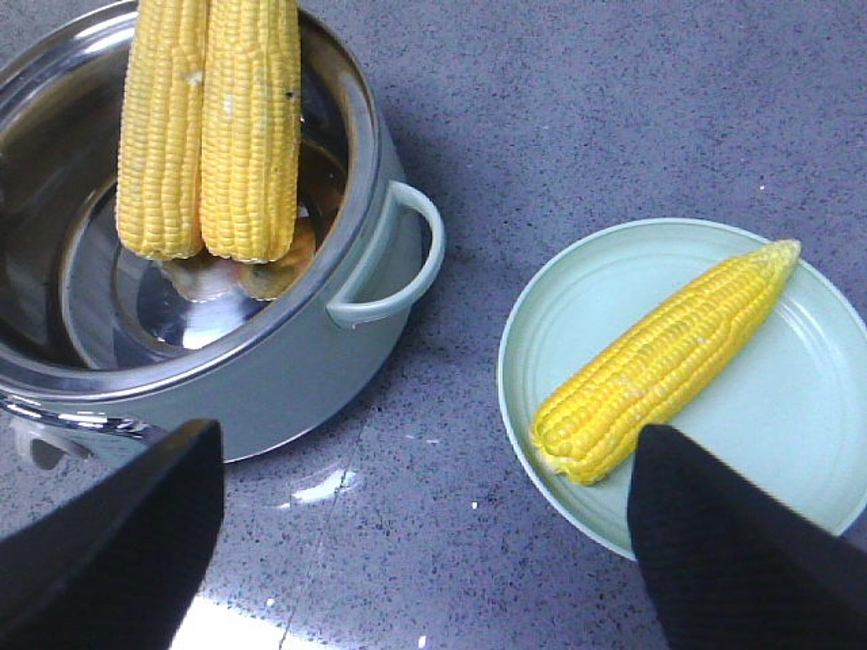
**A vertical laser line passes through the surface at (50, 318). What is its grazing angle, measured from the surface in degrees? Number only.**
9

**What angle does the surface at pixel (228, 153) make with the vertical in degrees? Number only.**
47

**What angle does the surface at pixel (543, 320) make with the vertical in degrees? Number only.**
64

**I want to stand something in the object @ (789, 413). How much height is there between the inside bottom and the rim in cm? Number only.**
1.9

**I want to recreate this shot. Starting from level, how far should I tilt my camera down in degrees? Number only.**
65

